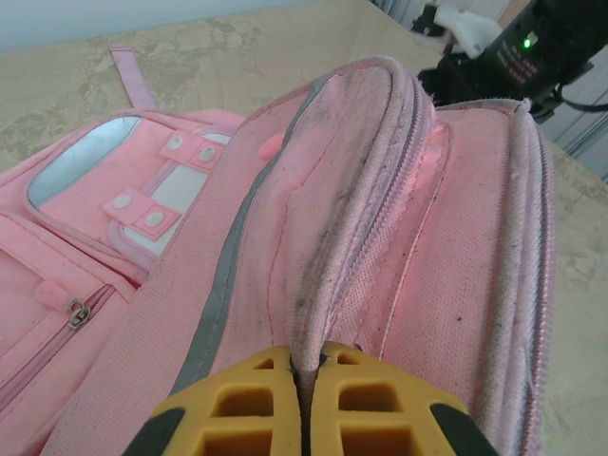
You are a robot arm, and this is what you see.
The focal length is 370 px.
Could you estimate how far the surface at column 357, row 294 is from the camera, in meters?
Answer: About 0.102 m
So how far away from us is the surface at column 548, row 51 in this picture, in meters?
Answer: About 0.235 m
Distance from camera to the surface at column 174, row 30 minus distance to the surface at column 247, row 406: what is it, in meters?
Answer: About 0.454 m
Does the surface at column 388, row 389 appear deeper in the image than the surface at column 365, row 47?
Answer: No
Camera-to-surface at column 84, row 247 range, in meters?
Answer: About 0.259 m
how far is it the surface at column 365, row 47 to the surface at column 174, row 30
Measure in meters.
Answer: About 0.304 m
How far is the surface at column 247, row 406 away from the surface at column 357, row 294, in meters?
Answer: About 0.043 m
